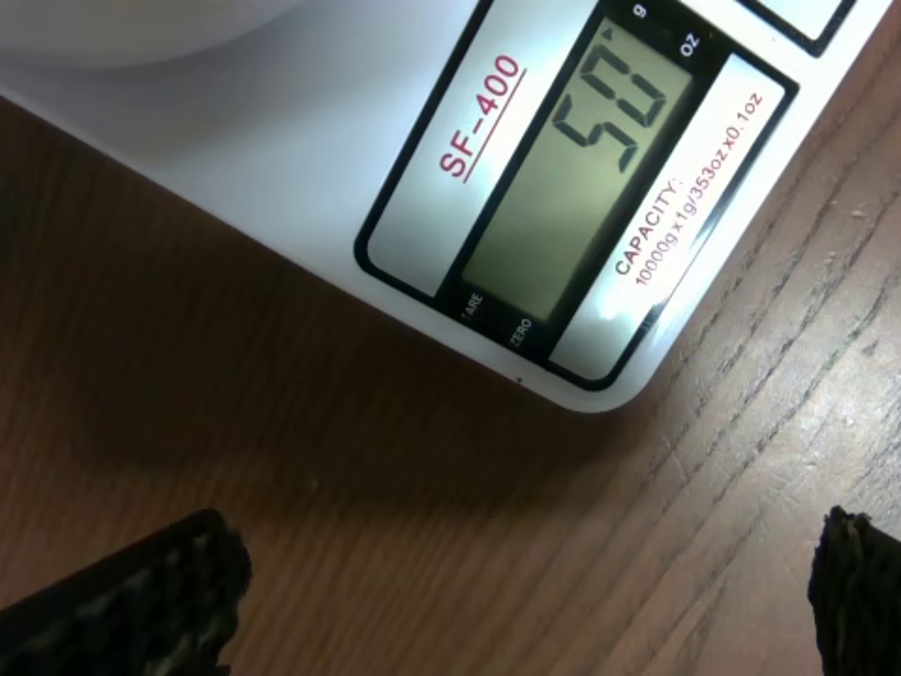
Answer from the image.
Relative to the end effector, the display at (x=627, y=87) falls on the right.
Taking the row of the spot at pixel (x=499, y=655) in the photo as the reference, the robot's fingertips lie above it.
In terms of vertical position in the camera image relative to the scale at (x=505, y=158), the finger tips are further down.
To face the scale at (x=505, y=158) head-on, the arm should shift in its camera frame up.
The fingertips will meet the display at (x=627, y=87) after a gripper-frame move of 1.8 centimeters to the right, 6.5 centimeters up and 4.8 centimeters forward.
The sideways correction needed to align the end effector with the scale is 0.4 centimeters to the left.
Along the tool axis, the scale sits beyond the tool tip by 4.4 centimeters.
